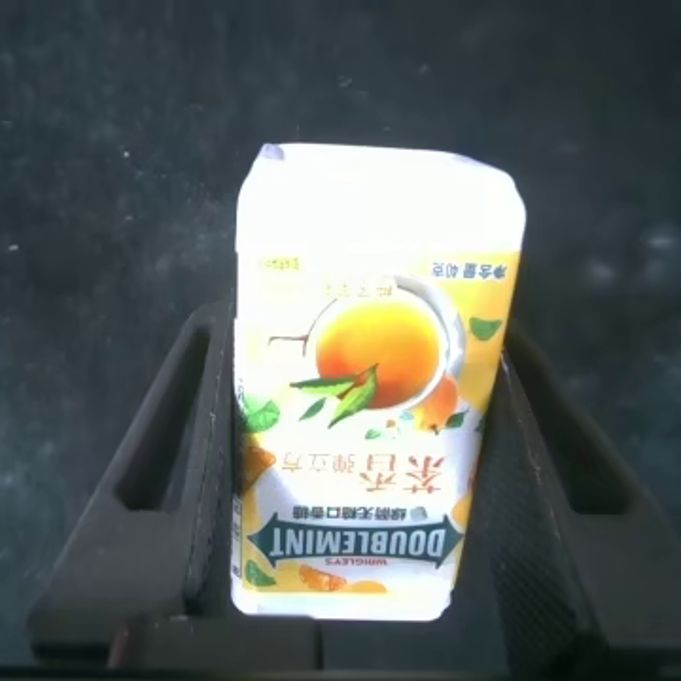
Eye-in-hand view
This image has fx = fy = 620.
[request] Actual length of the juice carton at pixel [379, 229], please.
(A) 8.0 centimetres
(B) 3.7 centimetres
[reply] A
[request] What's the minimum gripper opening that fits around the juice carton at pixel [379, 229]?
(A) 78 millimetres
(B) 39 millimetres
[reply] B
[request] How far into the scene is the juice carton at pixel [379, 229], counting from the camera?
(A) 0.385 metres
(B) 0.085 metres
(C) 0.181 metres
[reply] B
